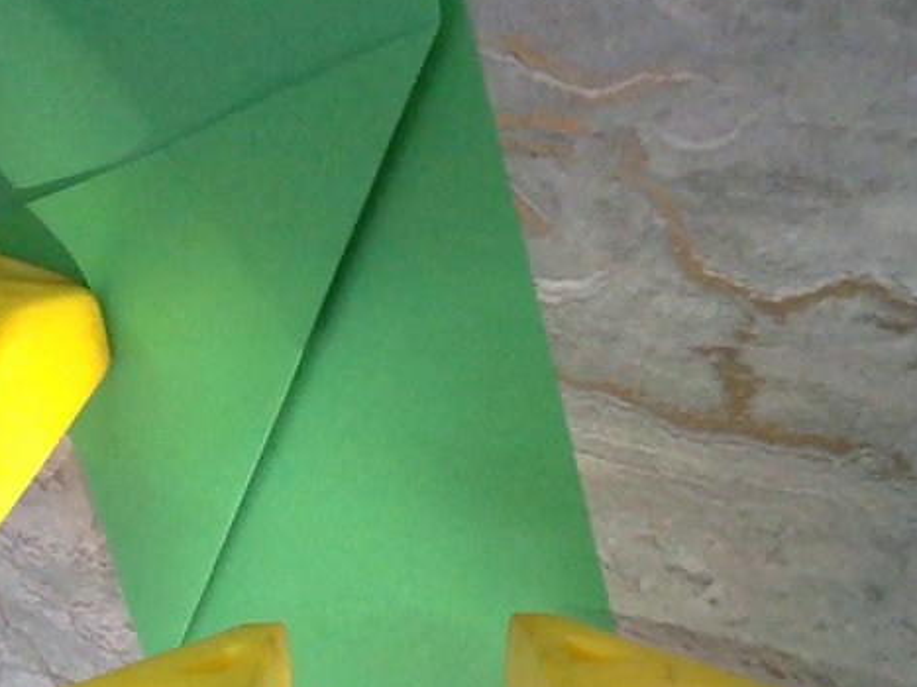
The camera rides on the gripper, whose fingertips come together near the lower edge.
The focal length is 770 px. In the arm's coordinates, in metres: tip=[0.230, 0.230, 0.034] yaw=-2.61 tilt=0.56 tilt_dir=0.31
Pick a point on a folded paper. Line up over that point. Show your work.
Folded paper: pixel (350, 403)
Where the gripper would land: (473, 572)
Gap right in the image ≈ -0.020 m
Gap up in the image ≈ 0.023 m
Image right, in the arm's axes = (cos(yaw), sin(yaw)) = (cos(-2.61), sin(-2.61)) = (-0.862, -0.507)
Image up, in the arm's axes = (-sin(yaw), cos(yaw)) = (0.507, -0.862)
Move = gap right × image right + gap up × image up = -0.020 × (-0.862, -0.507) + 0.023 × (0.507, -0.862) = (0.029, -0.010) m
Target = tip + move = (0.230, 0.230) + (0.029, -0.010) = (0.259, 0.220) m
Distance to move = √(0.029² + (-0.010)²) = 0.031 m
Lined up already (within 0.02 m)? 0.031 ≥ 0.02, so no
